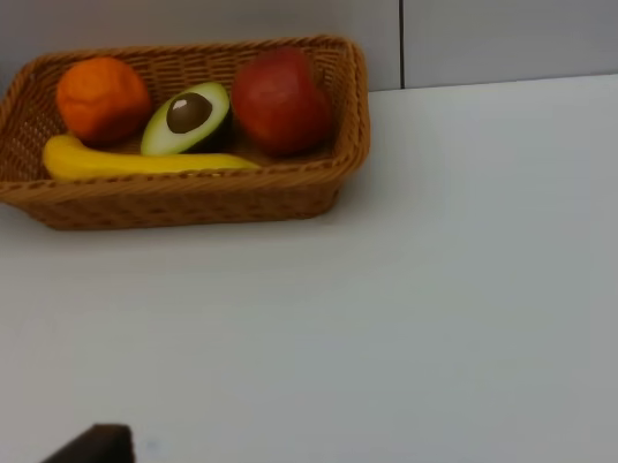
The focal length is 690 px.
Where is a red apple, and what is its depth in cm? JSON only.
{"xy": [280, 100], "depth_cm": 53.1}
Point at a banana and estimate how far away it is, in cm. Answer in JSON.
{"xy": [70, 160], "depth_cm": 54.1}
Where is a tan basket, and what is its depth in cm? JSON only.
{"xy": [291, 189], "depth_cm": 49.1}
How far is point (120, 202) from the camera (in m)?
0.503
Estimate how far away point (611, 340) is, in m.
0.450
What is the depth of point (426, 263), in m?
0.506
